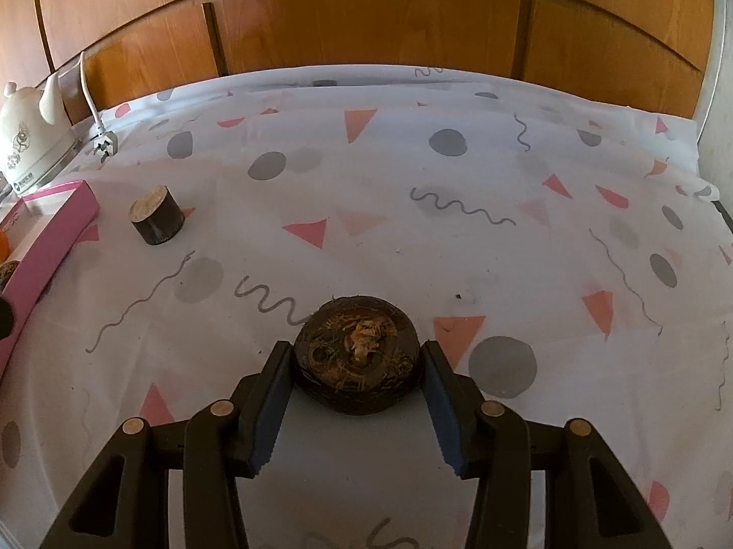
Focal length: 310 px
<question>In a depth map where nearer surfaces are rendered brighter, which of the dark round fruit seen at x=358, y=346 or the cut dark cylinder seen at x=155, y=214 would appear darker?</question>
<answer>the cut dark cylinder</answer>
<question>If you stood in front of the camera looking at it, would the cut dark cylinder seen at x=155, y=214 be on your left?</question>
<answer>no</answer>
<question>If a robot misplaced the cut dark cylinder seen at x=155, y=214 onto the dark round fruit seen at x=358, y=346's location, which direction in the image fixes it, left or right?</question>
<answer>left</answer>
<question>When painting this scene from back to front, would the dark round fruit seen at x=358, y=346 be painted after the cut dark cylinder seen at x=155, y=214?</question>
<answer>yes</answer>
